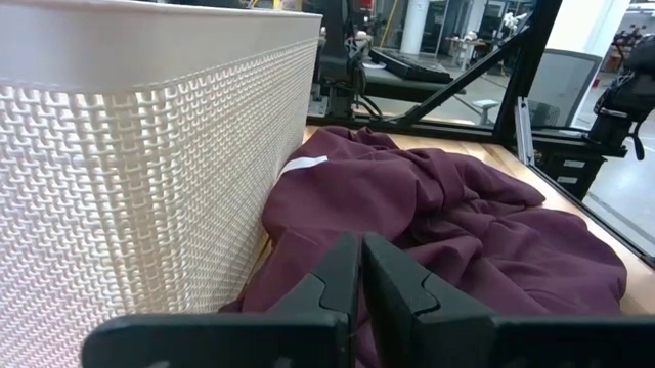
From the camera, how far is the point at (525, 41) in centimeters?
Approximately 63.3 cm
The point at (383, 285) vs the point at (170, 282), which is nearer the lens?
The point at (383, 285)
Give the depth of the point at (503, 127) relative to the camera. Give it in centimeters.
Approximately 71.1 cm
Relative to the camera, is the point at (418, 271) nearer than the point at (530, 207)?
Yes
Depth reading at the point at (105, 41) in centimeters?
Approximately 6.7 cm
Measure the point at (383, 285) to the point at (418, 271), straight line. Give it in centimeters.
Approximately 0.9 cm
